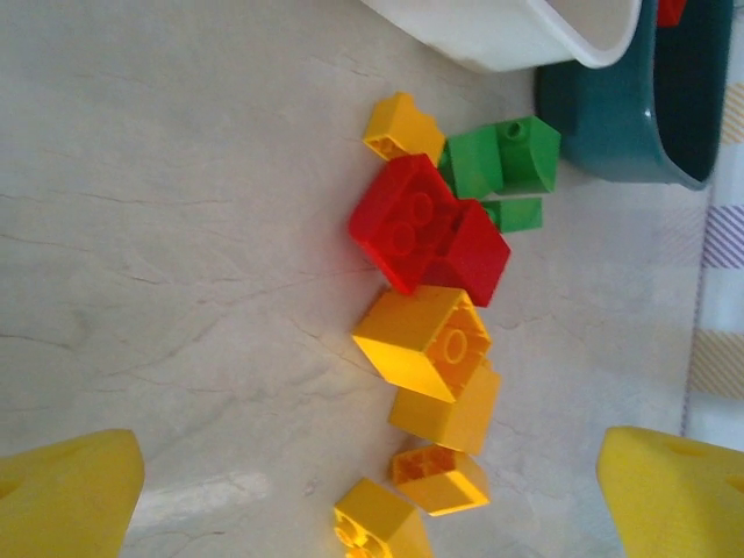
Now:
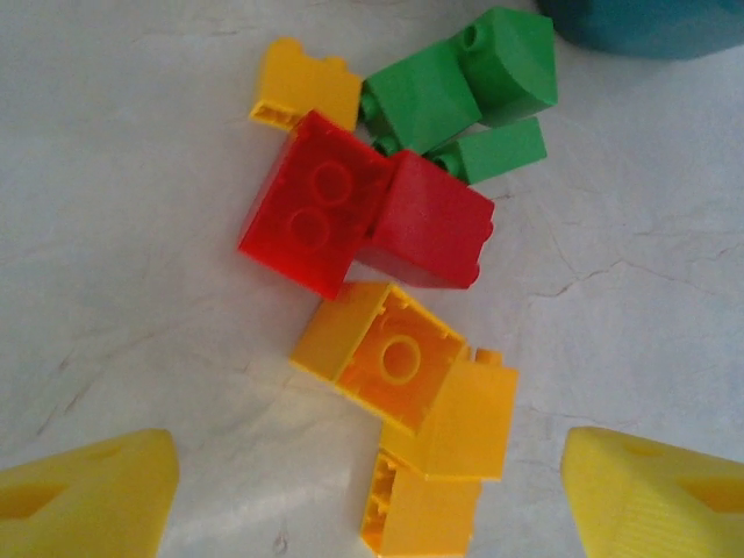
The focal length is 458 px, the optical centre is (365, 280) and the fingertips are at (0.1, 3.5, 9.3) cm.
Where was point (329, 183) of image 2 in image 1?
[420, 208]
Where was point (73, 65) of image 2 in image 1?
[262, 65]
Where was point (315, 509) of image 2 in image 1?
[338, 463]
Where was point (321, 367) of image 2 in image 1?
[400, 342]
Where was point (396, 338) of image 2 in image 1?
[456, 331]
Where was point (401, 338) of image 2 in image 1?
[458, 331]
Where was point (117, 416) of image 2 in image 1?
[227, 354]
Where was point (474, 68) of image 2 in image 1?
[509, 151]
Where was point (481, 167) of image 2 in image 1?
[509, 224]
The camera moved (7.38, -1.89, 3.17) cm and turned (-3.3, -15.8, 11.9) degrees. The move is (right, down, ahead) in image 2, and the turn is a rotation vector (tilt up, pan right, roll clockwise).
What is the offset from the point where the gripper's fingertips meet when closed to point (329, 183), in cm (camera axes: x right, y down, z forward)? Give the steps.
In image 1: (420, 208)
Lens distortion: small
Without the rotation = (420, 208) rotated by (3.3, 15.8, -11.9) degrees = (536, 150)
Disparity in x = 536 - 329 = 207 px
Pixels from centre = 536 - 365 = 171 px
Depth = (focal length * move right - pixels from centre * move ahead) / disparity = (458 * 7.38 - 171 * 3.17) / 207 = (3380.04 - 542.07) / 207 = 2837.97 / 207 = 13.7 cm
Right of the camera = (x - centre x) * depth / focal length = (329 - 365) * 13.7 / 458 = -1.1 cm
Down from the camera = (y - centre y) * depth / focal length = (183 - 280) * 13.7 / 458 = -2.9 cm
From the fingertips = (right, down, depth) - fingertips = (-1.1, -2.9, 13.7) - (0.1, 3.5, 9.3) = (-1.2, -6.4, 4.4) cm
Between the fingers? no
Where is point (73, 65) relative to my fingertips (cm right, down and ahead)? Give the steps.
In image 1: (262, 65)
Lens distortion: small
Without the rotation = (262, 65) rotated by (3.3, 15.8, -11.9) degrees = (344, 53)
Disparity in x = 344 - 73 = 271 px
Pixels from centre = 344 - 365 = -21 px
Depth = (focal length * move right - pixels from centre * move ahead) / disparity = (458 * 7.38 - (-21) * 3.17) / 271 = (3380.04 - (-66.57)) / 271 = 3446.61 / 271 = 12.7 cm
Right of the camera = (x - centre x) * depth / focal length = (73 - 365) * 12.7 / 458 = -8.1 cm
Down from the camera = (y - centre y) * depth / focal length = (65 - 280) * 12.7 / 458 = -6.0 cm
From the fingertips = (right, down, depth) - fingertips = (-8.1, -6.0, 12.7) - (0.1, 3.5, 9.3) = (-8.2, -9.5, 3.4) cm
Between the fingers? no
